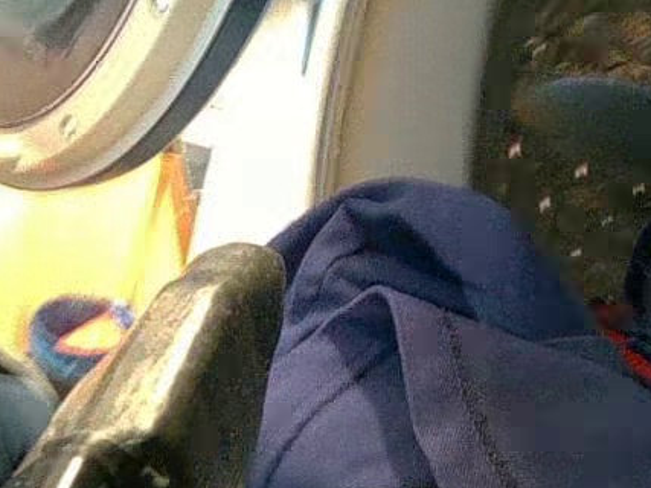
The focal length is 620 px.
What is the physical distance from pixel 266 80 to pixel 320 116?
3.0 cm

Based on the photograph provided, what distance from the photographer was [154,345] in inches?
2.58

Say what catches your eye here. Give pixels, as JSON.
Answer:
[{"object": "garment", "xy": [513, 417]}]

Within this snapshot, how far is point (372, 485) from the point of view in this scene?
0.485 feet

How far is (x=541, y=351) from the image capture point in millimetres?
148

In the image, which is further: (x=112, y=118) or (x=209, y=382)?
(x=112, y=118)

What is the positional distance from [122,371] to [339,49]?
0.207 meters

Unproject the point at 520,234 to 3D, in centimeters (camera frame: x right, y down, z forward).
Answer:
(5.6, -0.3, 17.2)

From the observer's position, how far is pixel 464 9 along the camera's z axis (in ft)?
0.890

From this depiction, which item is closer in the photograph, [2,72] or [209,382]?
[209,382]

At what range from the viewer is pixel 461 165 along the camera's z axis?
305 mm

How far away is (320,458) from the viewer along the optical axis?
0.155 metres

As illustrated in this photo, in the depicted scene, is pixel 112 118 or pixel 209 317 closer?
pixel 209 317

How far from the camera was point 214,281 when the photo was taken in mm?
76

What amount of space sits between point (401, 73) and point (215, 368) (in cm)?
21.8

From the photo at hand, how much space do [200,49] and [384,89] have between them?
79mm

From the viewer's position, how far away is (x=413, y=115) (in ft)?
0.893

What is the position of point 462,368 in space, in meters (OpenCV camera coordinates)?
(0.033, 0.030, 0.146)
